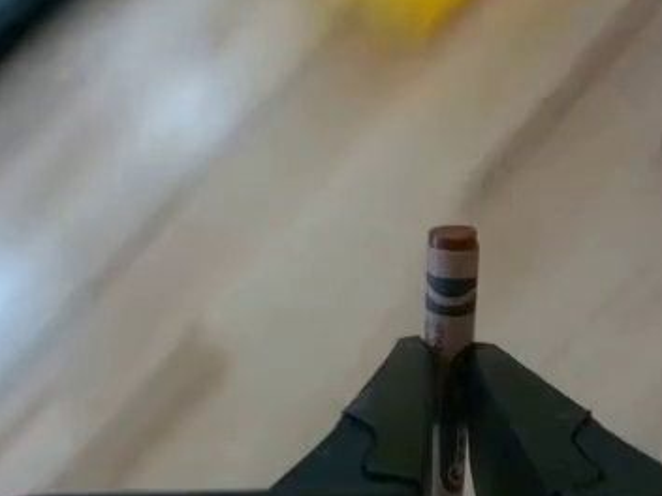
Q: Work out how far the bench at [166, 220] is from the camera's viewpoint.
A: 25.5 centimeters
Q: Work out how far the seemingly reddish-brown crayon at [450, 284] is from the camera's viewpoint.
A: 9.7 centimeters
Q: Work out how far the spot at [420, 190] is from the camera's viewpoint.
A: 22.5 centimeters
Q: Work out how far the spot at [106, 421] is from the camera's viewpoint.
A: 22.7 centimeters
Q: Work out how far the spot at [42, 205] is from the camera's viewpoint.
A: 28.0 centimeters
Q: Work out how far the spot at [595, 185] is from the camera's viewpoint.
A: 20.4 centimeters
